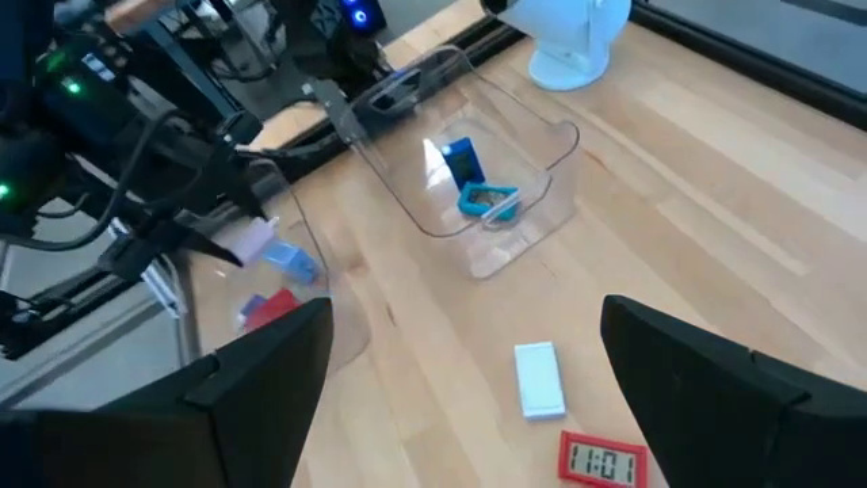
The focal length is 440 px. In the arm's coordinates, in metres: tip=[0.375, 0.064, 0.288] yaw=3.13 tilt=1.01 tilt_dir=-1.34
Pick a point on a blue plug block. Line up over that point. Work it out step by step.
Blue plug block: pixel (287, 256)
Going straight down, the gripper lands at: (579, 473)
Error right in the image ≈ -0.282 m
Error up in the image ≈ 0.229 m
Image right, in the arm's axes = (cos(yaw), sin(yaw)) = (cos(3.13), sin(3.13)) = (-1.000, 0.012)
Image up, in the arm's axes = (-sin(yaw), cos(yaw)) = (-0.012, -1.000)
Move = error right × image right + error up × image up = -0.282 × (-1.000, 0.012) + 0.229 × (-0.012, -1.000) = (0.279, -0.232) m
Target = tip + move = (0.375, 0.064) + (0.279, -0.232) = (0.654, -0.168) m
Length of the move = √(0.279² + (-0.232)²) = 0.363 m
Lined up already (within 0.02 m)? 0.363 ≥ 0.02, so no
